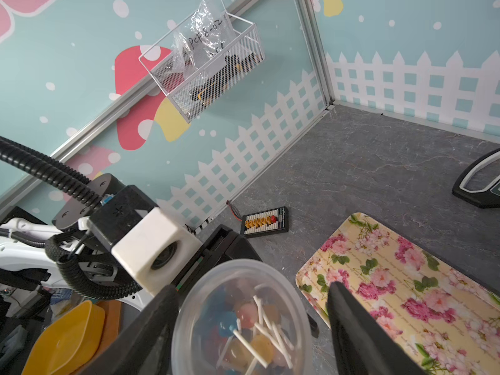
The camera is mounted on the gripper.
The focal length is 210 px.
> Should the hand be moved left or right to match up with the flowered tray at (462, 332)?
Aligning the TCP with the flowered tray at (462, 332) requires a shift to the right.
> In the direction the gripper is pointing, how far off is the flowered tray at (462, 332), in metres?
Moving straight along its axis, the tool tip reaches the level of the flowered tray at (462, 332) after 0.12 m.
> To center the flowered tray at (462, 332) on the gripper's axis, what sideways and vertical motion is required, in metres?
To center the flowered tray at (462, 332) on the tool axis, the gripper moves 0.31 m right and 0.24 m down.
